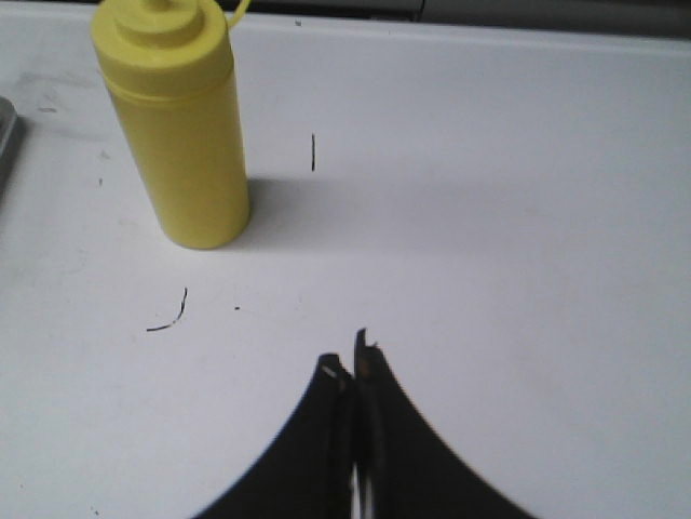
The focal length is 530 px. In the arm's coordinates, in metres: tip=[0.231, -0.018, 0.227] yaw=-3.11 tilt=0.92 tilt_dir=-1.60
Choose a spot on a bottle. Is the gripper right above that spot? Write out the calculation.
Bottle: pixel (164, 53)
Where the gripper would land: (330, 510)
Gap right in the image ≈ -0.076 m
Gap up in the image ≈ 0.163 m
Image right, in the arm's axes = (cos(yaw), sin(yaw)) = (cos(-3.11), sin(-3.11)) = (-1.000, -0.032)
Image up, in the arm's axes = (-sin(yaw), cos(yaw)) = (0.032, -1.000)
Move = gap right × image right + gap up × image up = -0.076 × (-1.000, -0.032) + 0.163 × (0.032, -1.000) = (0.081, -0.161) m
New position = tip + move = (0.231, -0.018) + (0.081, -0.161) = (0.312, -0.179) m
Distance to move = √(0.081² + (-0.161)²) = 0.180 m
Lined up (within 0.02 m)? 0.180 ≥ 0.02, so no
